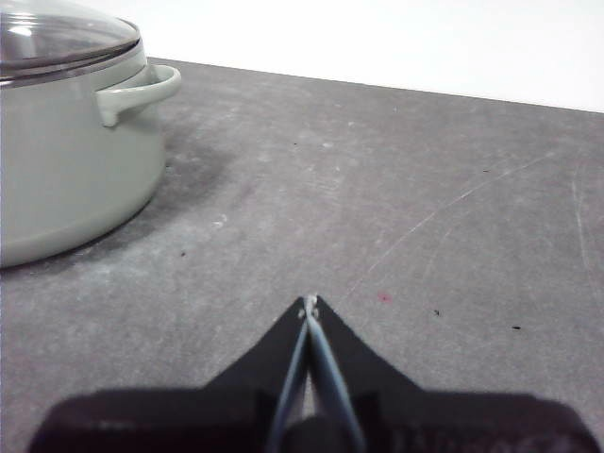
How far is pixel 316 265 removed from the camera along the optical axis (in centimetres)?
33.0

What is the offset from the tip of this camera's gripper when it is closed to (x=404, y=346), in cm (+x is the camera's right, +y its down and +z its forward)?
(6.0, 5.1, 13.6)

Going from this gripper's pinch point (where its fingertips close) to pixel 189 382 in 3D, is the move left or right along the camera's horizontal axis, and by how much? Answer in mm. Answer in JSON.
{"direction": "left", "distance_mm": 68}

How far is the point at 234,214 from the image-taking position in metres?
0.38

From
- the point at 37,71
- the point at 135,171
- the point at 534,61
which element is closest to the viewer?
the point at 37,71

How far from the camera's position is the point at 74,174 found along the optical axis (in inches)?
11.06

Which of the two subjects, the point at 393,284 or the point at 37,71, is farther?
the point at 393,284

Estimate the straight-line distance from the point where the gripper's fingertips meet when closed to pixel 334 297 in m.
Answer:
0.17

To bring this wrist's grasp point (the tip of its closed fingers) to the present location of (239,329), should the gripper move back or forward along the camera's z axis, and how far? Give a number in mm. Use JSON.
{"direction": "forward", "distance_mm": 140}

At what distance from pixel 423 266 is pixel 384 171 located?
162mm

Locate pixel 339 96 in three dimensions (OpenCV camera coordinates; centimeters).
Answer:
(4.7, -20.2, 66.9)

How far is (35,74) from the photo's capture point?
0.809 feet

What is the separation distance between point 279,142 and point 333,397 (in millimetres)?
449

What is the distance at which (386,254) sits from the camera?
13.64 inches

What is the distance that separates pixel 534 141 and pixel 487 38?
20.3 centimetres

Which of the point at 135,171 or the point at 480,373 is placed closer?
the point at 480,373

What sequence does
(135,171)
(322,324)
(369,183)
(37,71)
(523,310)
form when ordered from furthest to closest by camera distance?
(369,183) → (135,171) → (523,310) → (37,71) → (322,324)

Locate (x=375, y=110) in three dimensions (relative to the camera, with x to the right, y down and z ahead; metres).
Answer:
(0.096, -0.168, 0.624)

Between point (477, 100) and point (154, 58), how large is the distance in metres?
0.58

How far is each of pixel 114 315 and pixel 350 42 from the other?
0.59 m

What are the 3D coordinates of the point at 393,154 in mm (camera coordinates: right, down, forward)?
(99, -84, 505)

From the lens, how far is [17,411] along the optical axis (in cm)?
22.1

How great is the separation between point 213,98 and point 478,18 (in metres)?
0.42

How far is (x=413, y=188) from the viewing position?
0.44 metres

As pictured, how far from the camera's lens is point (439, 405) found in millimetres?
55

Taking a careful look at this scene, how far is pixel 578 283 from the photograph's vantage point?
328 millimetres
